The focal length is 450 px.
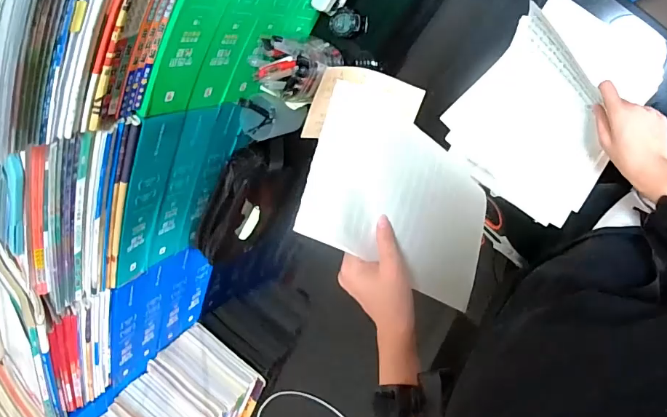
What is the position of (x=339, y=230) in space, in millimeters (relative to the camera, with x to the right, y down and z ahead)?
(6, 21, 439)

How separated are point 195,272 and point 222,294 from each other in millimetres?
261

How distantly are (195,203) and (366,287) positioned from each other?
0.442m

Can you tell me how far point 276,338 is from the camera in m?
1.223

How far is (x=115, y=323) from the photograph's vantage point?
729mm

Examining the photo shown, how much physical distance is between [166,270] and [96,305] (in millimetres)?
176

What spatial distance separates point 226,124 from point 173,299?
1.332 feet

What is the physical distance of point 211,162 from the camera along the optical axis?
0.751 metres

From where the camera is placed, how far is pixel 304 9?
0.665 meters

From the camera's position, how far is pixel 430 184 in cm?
53.9

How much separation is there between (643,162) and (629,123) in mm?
49

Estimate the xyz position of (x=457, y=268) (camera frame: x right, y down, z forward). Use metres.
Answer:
(0.158, 0.076, 0.551)

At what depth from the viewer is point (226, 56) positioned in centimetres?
59.6

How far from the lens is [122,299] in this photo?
2.348 feet

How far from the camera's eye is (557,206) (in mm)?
596

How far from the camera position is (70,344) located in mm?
642

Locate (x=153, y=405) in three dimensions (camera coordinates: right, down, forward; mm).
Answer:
(-433, 409, 879)
